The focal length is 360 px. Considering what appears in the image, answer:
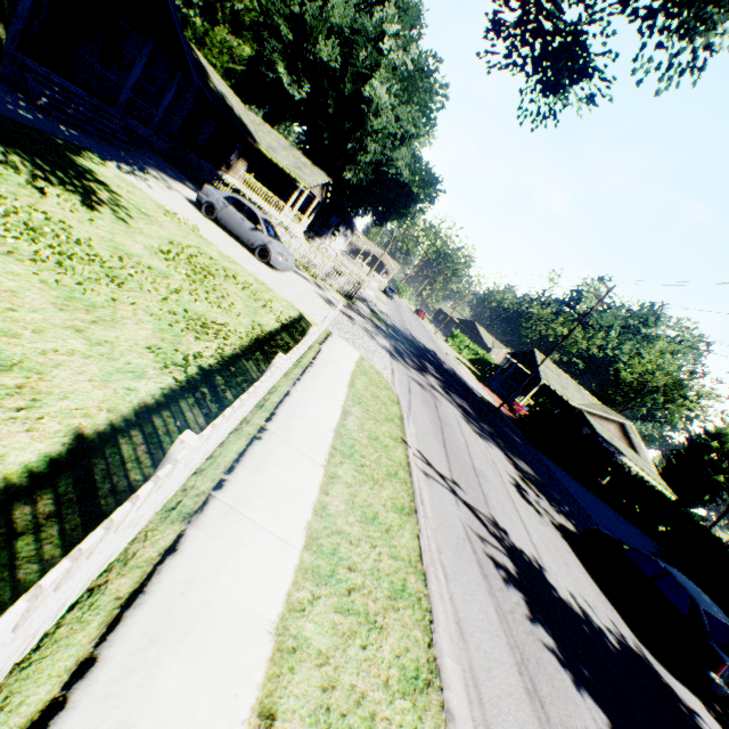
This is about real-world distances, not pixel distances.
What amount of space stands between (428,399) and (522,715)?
1154cm

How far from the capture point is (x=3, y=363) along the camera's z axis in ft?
12.0

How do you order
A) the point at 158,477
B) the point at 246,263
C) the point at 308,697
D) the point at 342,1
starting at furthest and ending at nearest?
the point at 342,1, the point at 246,263, the point at 308,697, the point at 158,477

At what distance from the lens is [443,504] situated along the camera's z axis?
788 cm

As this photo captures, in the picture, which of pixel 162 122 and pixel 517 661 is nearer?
pixel 517 661

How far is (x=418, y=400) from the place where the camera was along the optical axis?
14.1 m

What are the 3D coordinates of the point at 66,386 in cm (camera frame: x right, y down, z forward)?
(-321, 24, 393)

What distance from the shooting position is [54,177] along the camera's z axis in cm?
845

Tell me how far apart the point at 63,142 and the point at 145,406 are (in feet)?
38.7

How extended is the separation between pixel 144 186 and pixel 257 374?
35.8 ft

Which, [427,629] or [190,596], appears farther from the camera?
[427,629]

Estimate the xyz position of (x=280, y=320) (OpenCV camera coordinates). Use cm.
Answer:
(-245, -128, 1068)

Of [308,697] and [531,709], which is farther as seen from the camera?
[531,709]

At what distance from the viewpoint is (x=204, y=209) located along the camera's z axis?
1580 cm

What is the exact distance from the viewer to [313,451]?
234 inches

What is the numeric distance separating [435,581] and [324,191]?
132 feet

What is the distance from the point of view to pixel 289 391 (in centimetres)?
718

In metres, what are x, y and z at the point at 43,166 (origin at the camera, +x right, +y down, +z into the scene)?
(-7.51, -4.63, 8.54)

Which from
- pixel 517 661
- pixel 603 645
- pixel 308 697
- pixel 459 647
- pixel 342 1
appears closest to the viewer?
pixel 308 697

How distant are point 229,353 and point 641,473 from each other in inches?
1633

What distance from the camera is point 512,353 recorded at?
46.6m

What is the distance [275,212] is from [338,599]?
110ft

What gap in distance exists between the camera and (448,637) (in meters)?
4.66
